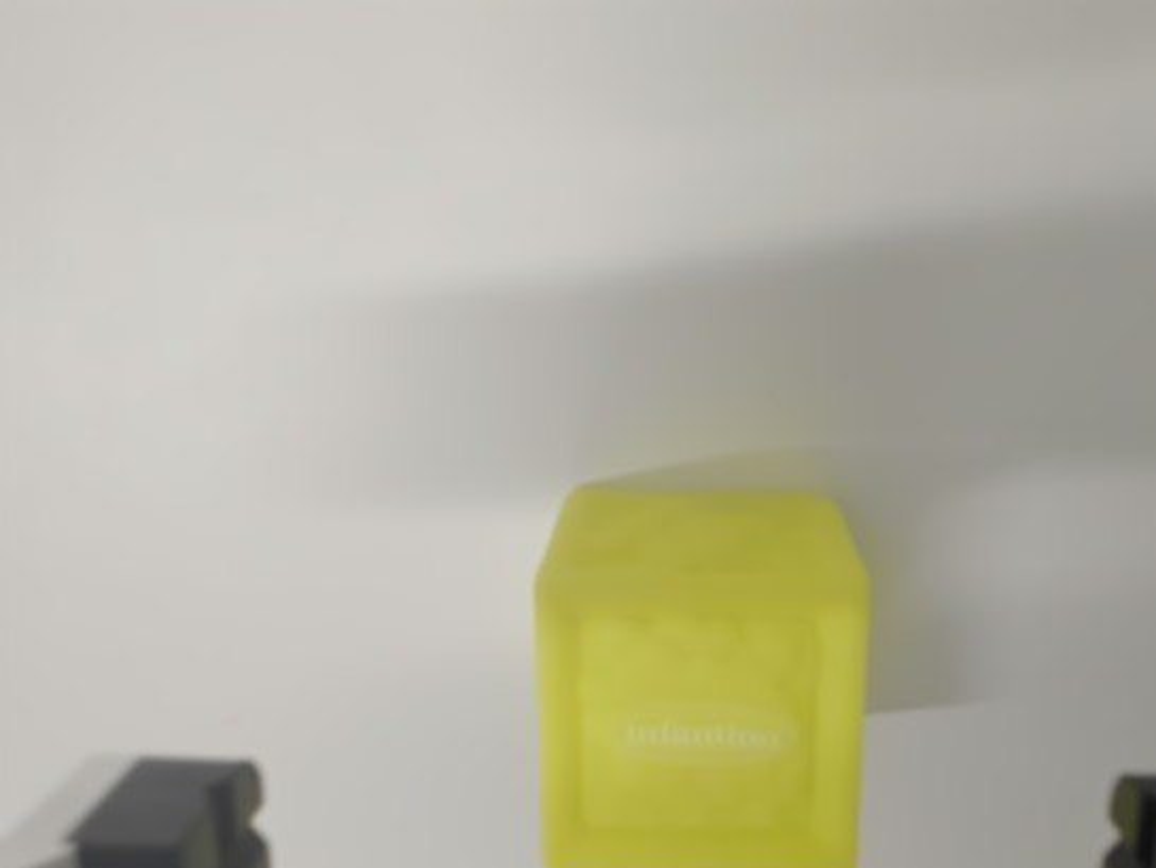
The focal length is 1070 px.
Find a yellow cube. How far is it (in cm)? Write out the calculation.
Position in the image: (705, 614)
Endpoints: (540, 680), (862, 685)
Apparent span = √((862 − 540)² + (685 − 680)²) = 322 px
Actual span ≈ 5.3 cm
Distance = focal length × actual span / apparent span = 1070 × 5.3 / 322 = 17.6 cm
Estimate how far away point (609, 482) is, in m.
0.22
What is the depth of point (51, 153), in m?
0.20
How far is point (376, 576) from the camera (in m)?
0.23
